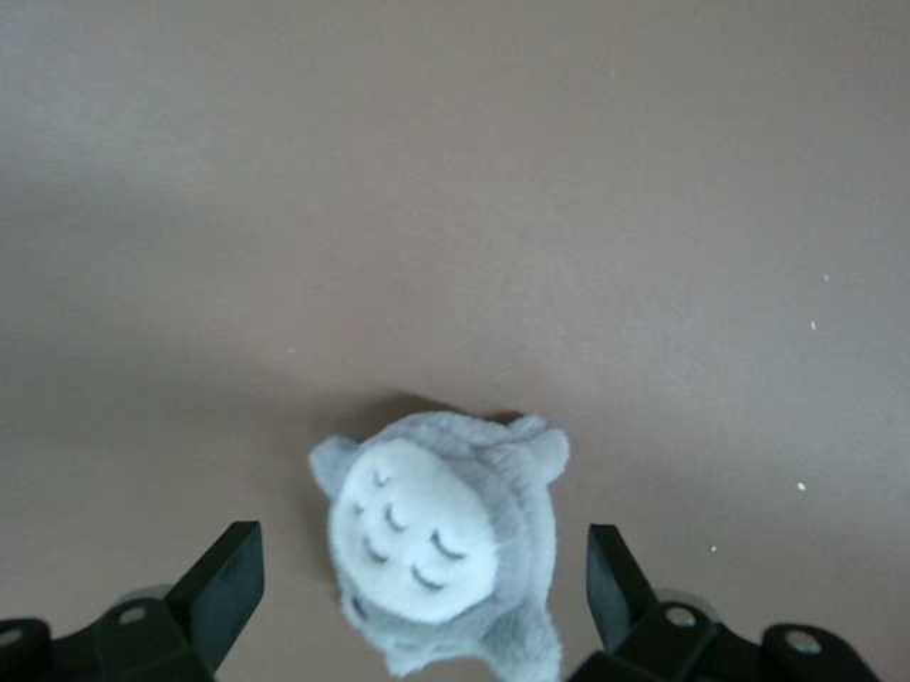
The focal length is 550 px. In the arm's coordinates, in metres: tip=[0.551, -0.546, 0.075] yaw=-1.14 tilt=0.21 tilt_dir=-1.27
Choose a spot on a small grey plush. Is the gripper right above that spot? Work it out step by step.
Small grey plush: at (437, 539)
Spot straight below the gripper: (418, 534)
Gap right in the image ≈ 0.007 m
Gap up in the image ≈ -0.002 m
Image right, in the arm's axes = (cos(yaw), sin(yaw)) = (cos(-1.14), sin(-1.14)) = (0.418, -0.909)
Image up, in the arm's axes = (-sin(yaw), cos(yaw)) = (0.909, 0.418)
Move = gap right · image right + gap up · image up = 0.007 · (0.418, -0.909) + (-0.002) · (0.909, 0.418) = (0.001, -0.007) m
Target = tip + move = (0.551, -0.546) + (0.001, -0.007) = (0.552, -0.553) m
Distance to move = √(0.001² + (-0.007)²) = 0.007 m
Lined up (within 0.02 m)? 0.007 < 0.02, so yes
